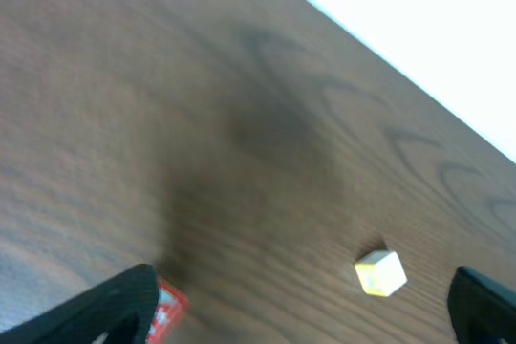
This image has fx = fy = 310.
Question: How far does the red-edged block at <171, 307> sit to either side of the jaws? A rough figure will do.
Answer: left 3 inches

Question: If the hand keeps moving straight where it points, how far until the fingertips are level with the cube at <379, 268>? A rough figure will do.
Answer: 6 inches

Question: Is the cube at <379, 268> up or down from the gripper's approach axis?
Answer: down

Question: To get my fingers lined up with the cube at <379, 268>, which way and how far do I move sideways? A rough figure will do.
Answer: right 3 inches

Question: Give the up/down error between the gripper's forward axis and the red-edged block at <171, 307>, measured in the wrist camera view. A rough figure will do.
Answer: down 3 inches

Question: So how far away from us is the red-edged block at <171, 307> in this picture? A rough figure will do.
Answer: 8 inches

